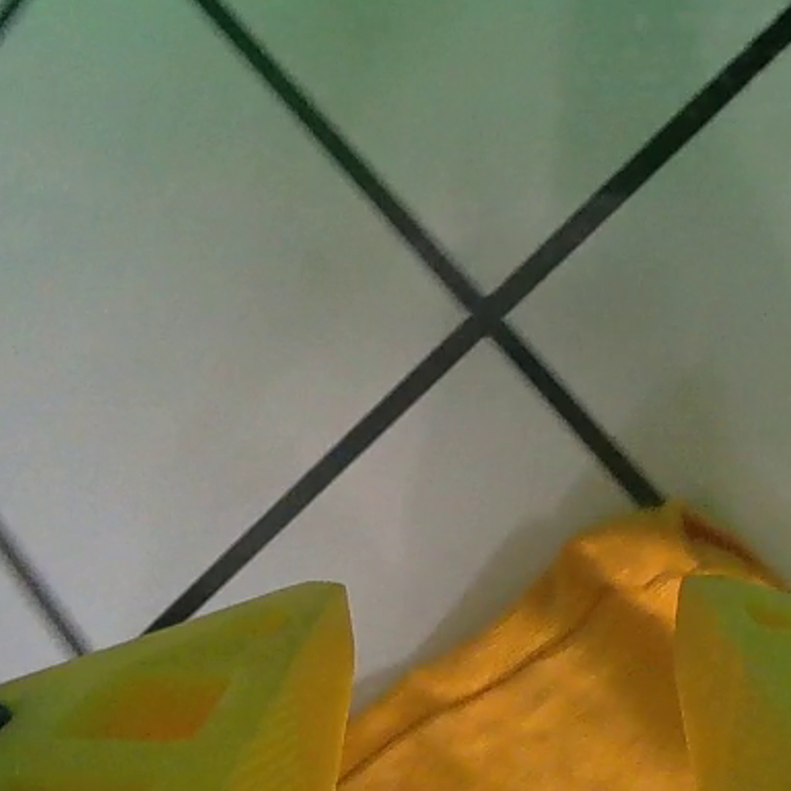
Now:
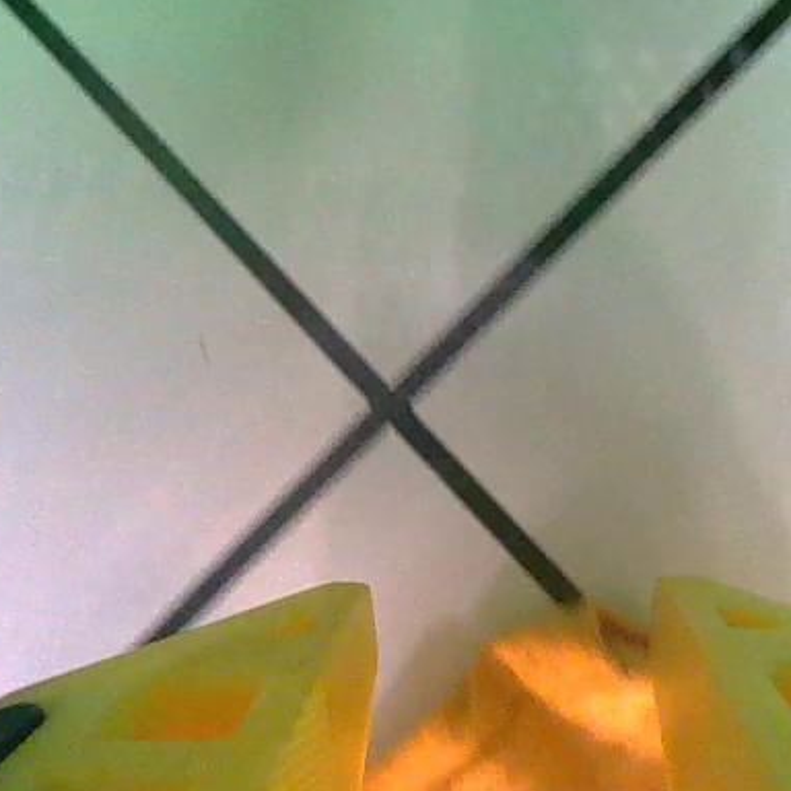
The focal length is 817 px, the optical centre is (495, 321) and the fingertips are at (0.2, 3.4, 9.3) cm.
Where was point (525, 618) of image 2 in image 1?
[609, 517]
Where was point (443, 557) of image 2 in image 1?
[532, 460]
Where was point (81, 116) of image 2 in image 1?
[200, 40]
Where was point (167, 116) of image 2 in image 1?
[282, 39]
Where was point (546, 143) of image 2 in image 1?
[643, 69]
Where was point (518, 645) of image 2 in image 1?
[600, 541]
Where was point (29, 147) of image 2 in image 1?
[155, 68]
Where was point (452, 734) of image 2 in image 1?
[537, 617]
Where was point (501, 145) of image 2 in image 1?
[599, 71]
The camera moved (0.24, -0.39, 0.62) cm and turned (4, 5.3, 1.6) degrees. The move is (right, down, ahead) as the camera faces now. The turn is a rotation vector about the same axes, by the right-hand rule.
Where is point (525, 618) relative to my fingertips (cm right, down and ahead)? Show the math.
In image 1: (609, 517)
Lens distortion: small
Corrected for the turn = (609, 517) rotated by (-4, -5.3, -1.6) degrees = (540, 574)
Parallax in y = 574 - 618 = -44 px
Pixels from centre = 574 - 321 = 253 px
Depth = (focal length · move down - pixels from centre · move ahead) / parallax = (817 · (-0.39) - 253 · 0.62) / (-44) = (-318.63 - 156.86) / (-44) = -475.49 / (-44) = 10.8 cm
Right of the camera = (x - centre x) · depth / focal length = (525 - 495) · 10.8 / 817 = 0.4 cm
Down from the camera = (y - centre y) · depth / focal length = (618 - 321) · 10.8 / 817 = 3.9 cm
Offset = (right, down, depth) - fingertips = (0.4, 3.9, 10.8) - (0.2, 3.4, 9.3) = (0.2, 0.5, 1.5) cm
Between the fingers? maybe
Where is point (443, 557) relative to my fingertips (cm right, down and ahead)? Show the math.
In image 1: (532, 460)
Lens distortion: small
Corrected for the turn = (532, 460) rotated by (-4, -5.3, -1.6) degrees = (461, 519)
Parallax in y = 519 - 557 = -38 px
Pixels from centre = 519 - 321 = 198 px
Depth = (focal length · move down - pixels from centre · move ahead) / parallax = (817 · (-0.39) - 198 · 0.62) / (-38) = (-318.63 - 122.76) / (-38) = -441.39 / (-38) = 11.6 cm
Right of the camera = (x - centre x) · depth / focal length = (443 - 495) · 11.6 / 817 = -0.7 cm
Down from the camera = (y - centre y) · depth / focal length = (557 - 321) · 11.6 / 817 = 3.4 cm
Offset = (right, down, depth) - fingertips = (-0.7, 3.4, 11.6) - (0.2, 3.4, 9.3) = (-0.9, 0.0, 2.3) cm
Between the fingers? no
